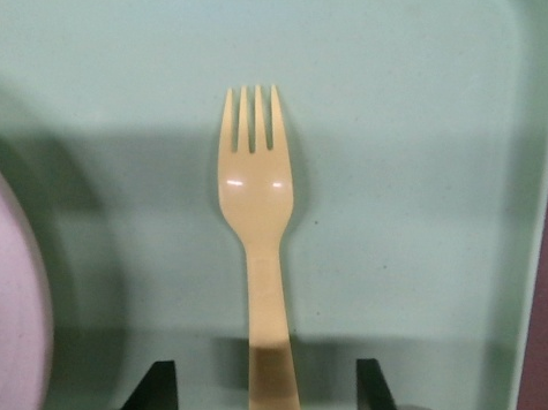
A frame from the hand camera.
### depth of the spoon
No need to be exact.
Spoon not visible.

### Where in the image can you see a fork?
(259, 227)

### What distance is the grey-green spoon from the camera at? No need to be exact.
Not found.

